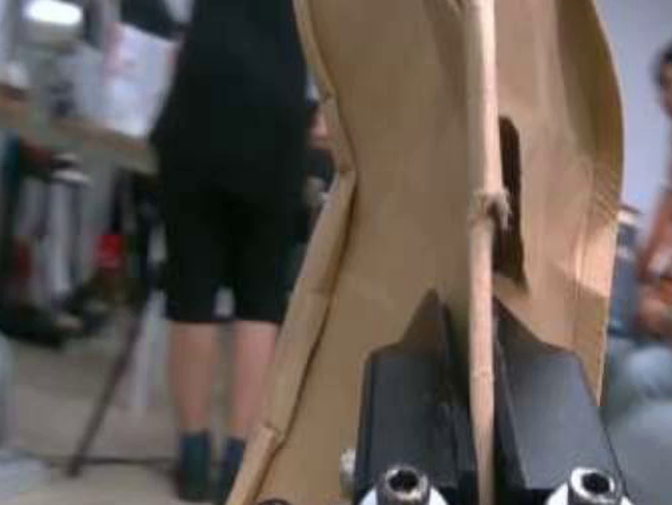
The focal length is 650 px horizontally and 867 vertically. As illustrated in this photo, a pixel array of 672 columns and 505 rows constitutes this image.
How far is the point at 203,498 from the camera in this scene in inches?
63.19

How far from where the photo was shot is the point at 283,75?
148.8 centimetres

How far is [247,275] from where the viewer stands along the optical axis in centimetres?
157.4

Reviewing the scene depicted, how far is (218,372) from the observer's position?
163.8 cm

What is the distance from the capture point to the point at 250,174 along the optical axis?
149.9cm

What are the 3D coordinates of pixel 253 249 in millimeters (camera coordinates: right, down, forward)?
(-191, -3, 1559)

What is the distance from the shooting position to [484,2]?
4.80 inches

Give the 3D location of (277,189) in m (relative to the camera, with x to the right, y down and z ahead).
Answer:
(-0.132, -0.106, 1.532)

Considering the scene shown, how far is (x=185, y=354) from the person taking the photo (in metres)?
1.545

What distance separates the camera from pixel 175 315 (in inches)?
60.95

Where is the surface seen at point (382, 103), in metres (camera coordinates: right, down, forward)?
(0.012, -0.028, 0.165)

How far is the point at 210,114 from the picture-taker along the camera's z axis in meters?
1.464
